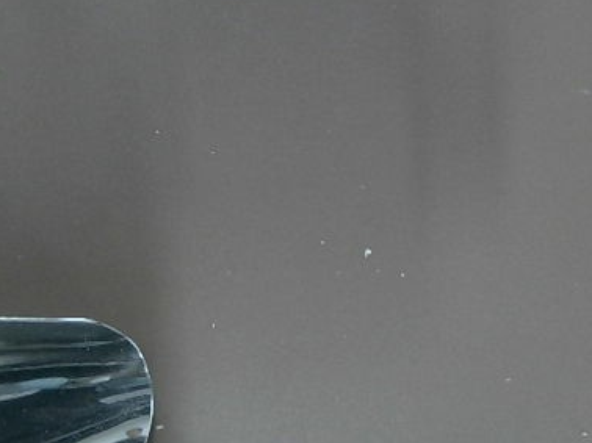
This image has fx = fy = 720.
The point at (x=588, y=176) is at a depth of 31 centimetres.
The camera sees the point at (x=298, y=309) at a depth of 30 centimetres.
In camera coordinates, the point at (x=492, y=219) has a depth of 30 centimetres.
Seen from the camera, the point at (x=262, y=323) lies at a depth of 30 centimetres.
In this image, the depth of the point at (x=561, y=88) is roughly 30 centimetres.
